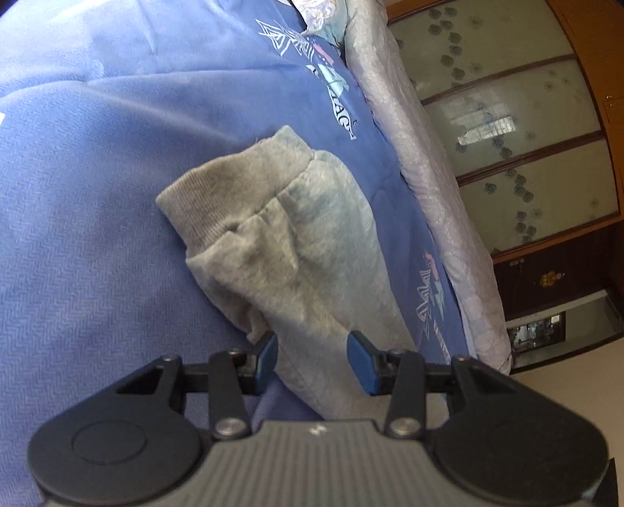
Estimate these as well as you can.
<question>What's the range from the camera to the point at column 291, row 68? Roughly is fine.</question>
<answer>Around 0.38 m.</answer>
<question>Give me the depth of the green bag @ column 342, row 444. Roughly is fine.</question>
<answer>No green bag in this image.</answer>
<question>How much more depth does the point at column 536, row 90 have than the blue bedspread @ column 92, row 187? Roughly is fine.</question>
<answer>Around 1.25 m.</answer>
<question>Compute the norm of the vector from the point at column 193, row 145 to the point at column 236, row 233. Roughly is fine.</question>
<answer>Around 0.09 m.</answer>
